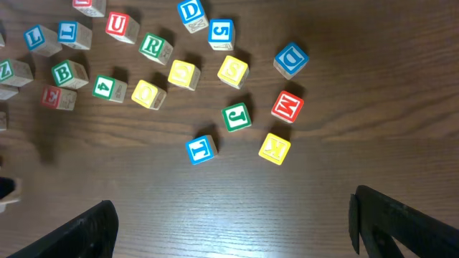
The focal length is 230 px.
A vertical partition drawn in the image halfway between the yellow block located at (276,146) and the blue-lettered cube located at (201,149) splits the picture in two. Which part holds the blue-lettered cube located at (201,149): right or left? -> left
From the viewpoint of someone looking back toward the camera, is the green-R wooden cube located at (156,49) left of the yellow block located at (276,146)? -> no
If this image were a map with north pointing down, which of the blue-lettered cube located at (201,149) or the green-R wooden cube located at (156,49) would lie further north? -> the blue-lettered cube
